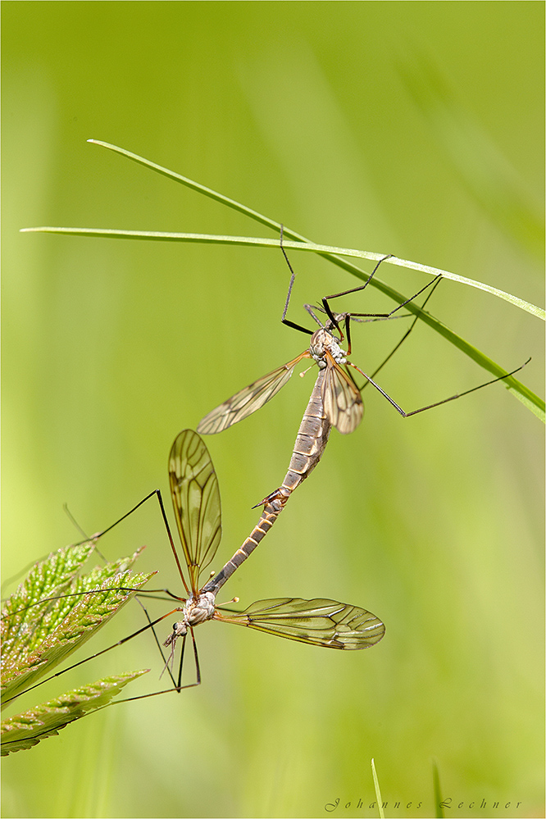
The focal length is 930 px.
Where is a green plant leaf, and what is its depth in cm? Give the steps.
Location: (326, 254)
Edge pixels: (88, 139), (543, 402)
Apparent size = √((543 − 88)² + (402 − 139)²) = 526 px
Actual size ≈ 4.4 cm
Distance = focal length × actual size ÷ apparent size = 930 × 4.4 ÷ 526 = 7.8 cm
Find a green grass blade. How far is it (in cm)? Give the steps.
Location: (303, 247)
Edge pixels: (20, 230), (545, 312)
Apparent size = √((545 − 20)² + (312 − 230)²) = 531 px
Actual size ≈ 4.3 cm
Distance = focal length × actual size ÷ apparent size = 930 × 4.3 ÷ 531 = 7.5 cm
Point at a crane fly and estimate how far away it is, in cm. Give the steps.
Location: (332, 367)
Edge pixels: (199, 424), (529, 360)
Apparent size = √((529 − 199)² + (424 − 360)²) = 336 px
Actual size ≈ 3.2 cm
Distance = focal length × actual size ÷ apparent size = 930 × 3.2 ÷ 336 = 8.9 cm
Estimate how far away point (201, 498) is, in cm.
8.9
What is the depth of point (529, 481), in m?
0.122
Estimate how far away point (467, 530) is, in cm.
11.5
